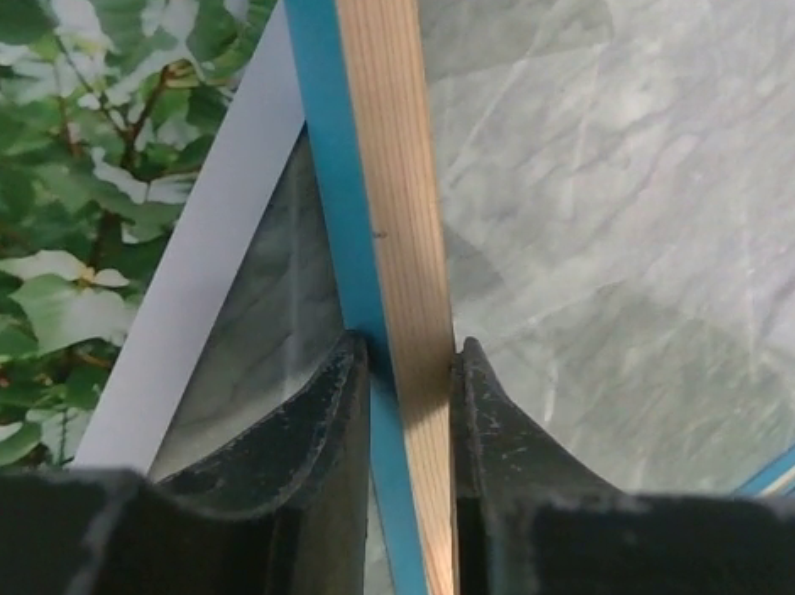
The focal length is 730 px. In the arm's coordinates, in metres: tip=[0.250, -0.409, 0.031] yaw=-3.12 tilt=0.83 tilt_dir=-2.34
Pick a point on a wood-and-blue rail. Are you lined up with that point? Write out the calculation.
Wood-and-blue rail: at (384, 158)
Spot straight below the gripper: (380, 325)
Gap right in the image: about -0.010 m
Gap up in the image: about 0.041 m
Image right, in the arm's axes = (cos(yaw), sin(yaw)) = (cos(-3.12), sin(-3.12)) = (-1.000, -0.022)
Image up, in the arm's axes = (-sin(yaw), cos(yaw)) = (0.022, -1.000)
Move = gap right * image right + gap up * image up = -0.010 * (-1.000, -0.022) + 0.041 * (0.022, -1.000) = (0.011, -0.041) m
Target = tip + move = (0.250, -0.409) + (0.011, -0.041) = (0.261, -0.450) m
Length of the move = sqrt(0.011^2 + (-0.041)^2) = 0.042 m
Lined up (within 0.02 m)? 0.042 >= 0.02, so no
